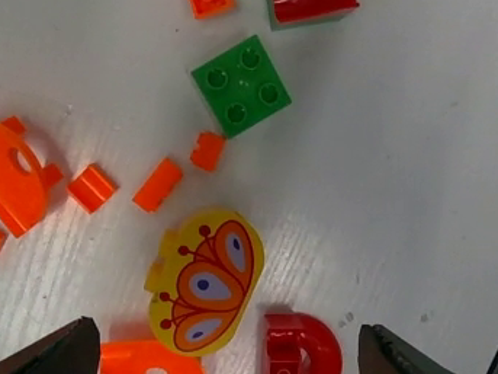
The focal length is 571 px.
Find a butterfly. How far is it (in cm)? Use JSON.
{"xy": [205, 283], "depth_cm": 23.8}
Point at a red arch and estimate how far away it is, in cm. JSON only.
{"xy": [298, 364], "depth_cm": 26.4}
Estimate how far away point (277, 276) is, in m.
0.273
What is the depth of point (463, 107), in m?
0.267
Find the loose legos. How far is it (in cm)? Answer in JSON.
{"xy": [239, 85], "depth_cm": 23.4}
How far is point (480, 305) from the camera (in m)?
0.290
